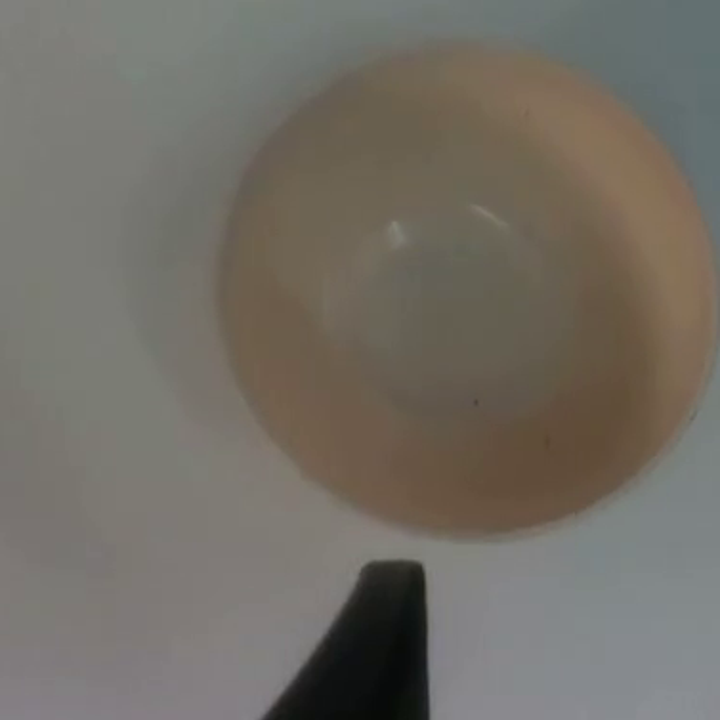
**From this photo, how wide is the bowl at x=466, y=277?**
About 14.7 centimeters

